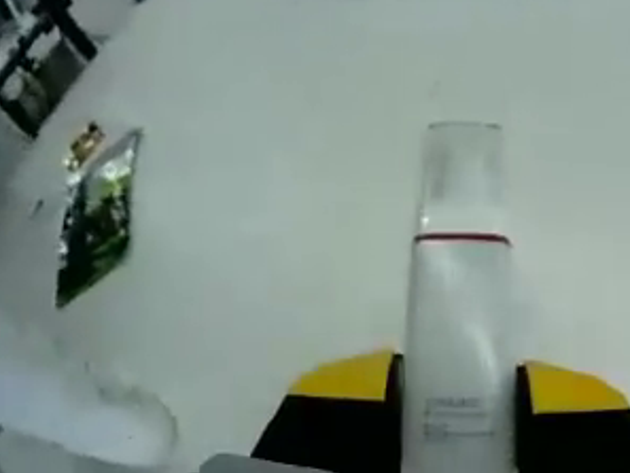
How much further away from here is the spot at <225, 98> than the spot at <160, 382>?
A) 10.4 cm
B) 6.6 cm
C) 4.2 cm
A) 10.4 cm

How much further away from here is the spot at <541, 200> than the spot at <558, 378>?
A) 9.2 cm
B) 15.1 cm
A) 9.2 cm

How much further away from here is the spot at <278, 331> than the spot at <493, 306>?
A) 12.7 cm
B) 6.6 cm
A) 12.7 cm

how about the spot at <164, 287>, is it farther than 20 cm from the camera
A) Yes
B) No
A) Yes

